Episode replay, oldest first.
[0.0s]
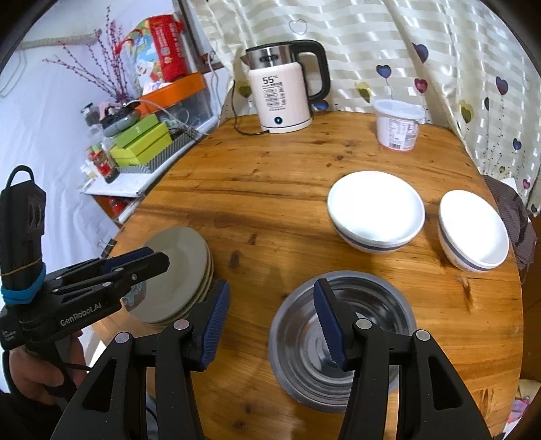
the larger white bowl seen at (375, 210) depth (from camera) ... 9 inches
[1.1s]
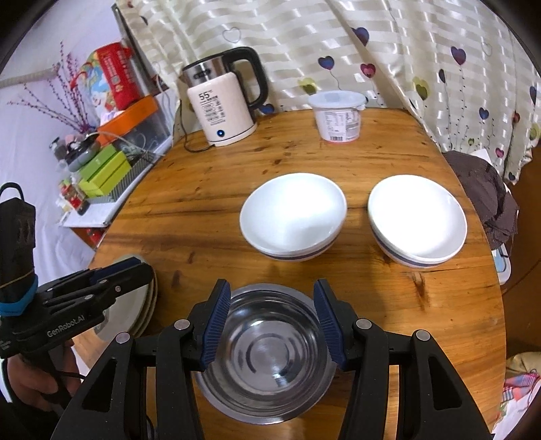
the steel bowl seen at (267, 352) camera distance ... 7 inches
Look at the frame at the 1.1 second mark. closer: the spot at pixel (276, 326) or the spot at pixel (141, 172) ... the spot at pixel (276, 326)
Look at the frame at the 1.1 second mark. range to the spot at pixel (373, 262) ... 8 inches
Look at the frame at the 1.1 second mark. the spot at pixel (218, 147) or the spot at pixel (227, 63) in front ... the spot at pixel (227, 63)
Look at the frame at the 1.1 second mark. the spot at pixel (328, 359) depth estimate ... 5 inches
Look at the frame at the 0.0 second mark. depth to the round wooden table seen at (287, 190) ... 13 inches
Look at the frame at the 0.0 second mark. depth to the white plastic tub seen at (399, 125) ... 12 inches
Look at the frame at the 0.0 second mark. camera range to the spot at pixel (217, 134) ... 23 inches
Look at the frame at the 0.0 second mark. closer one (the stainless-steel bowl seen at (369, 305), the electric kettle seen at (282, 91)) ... the stainless-steel bowl
